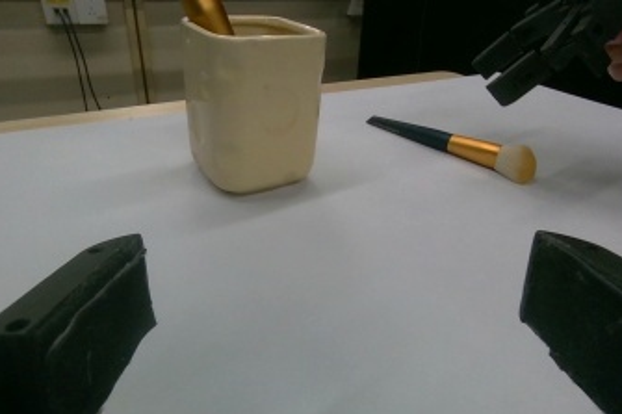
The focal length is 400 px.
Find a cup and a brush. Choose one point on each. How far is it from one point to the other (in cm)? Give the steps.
Cup: pixel (251, 103), depth ≈ 25.4 cm
Brush: pixel (459, 145), depth ≈ 37.3 cm
Difference in the image plane ≈ 18.0 cm
Depth difference = 37.3 − 25.4 = 11.9 cm
Distance = √(difference in the image plane² + depth difference²) = √(18.0² + 11.9²) = 21.6 cm
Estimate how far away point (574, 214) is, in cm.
30.8
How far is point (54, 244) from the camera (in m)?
0.238
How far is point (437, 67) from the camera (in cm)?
145.1
